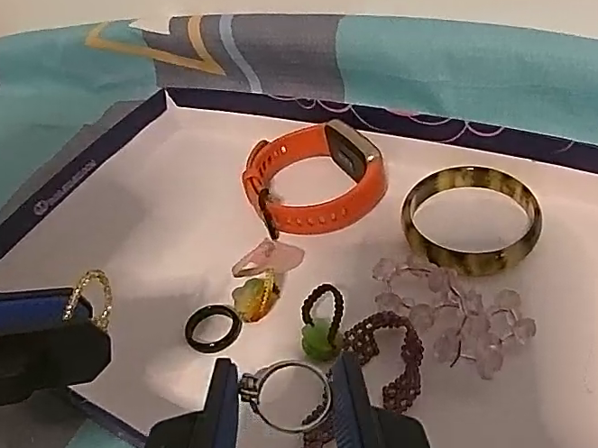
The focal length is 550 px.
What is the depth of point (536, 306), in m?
0.196
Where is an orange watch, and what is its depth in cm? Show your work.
Position in the image: (335, 141)
Opposite edges: (248, 196), (383, 163)
Apparent size = sqrt((383 - 248)^2 + (196 - 163)^2) = 139 px
True size: about 6.3 cm
Depth = focal length * true size / apparent size = 550 * 6.3 / 139 = 24.9 cm
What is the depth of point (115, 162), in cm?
31.1
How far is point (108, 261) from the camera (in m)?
0.266
